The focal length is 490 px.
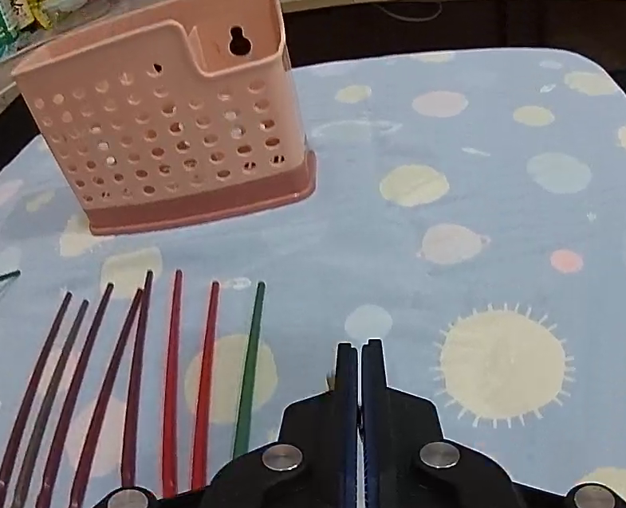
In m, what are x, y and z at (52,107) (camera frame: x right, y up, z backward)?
(-0.181, 0.097, -0.295)

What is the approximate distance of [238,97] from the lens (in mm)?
295

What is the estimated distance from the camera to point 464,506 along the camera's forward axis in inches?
2.53

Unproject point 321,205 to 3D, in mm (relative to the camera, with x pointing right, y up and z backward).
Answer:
(6, 33, -336)

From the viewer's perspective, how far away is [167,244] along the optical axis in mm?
342

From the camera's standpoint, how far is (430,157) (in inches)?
13.84

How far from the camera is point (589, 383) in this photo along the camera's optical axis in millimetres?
204

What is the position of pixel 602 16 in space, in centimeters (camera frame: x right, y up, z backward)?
(47.5, 39.8, -65.1)

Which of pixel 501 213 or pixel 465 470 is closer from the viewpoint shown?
pixel 465 470

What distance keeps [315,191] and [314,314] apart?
109 millimetres

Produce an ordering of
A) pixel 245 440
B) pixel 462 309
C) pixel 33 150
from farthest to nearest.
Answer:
1. pixel 33 150
2. pixel 462 309
3. pixel 245 440

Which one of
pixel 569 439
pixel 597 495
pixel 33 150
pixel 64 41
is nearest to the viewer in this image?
pixel 597 495

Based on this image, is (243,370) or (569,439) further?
(243,370)

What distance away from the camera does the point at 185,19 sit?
12.27 inches

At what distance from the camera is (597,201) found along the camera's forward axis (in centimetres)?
28.4

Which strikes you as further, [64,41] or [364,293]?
[64,41]

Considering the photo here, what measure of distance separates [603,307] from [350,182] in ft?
0.63

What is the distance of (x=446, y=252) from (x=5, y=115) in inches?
25.84

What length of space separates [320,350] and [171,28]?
0.655ft

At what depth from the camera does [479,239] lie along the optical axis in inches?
11.22

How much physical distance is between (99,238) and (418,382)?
10.74 inches

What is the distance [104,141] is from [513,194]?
278 millimetres

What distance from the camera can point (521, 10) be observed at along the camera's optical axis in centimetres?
68.3
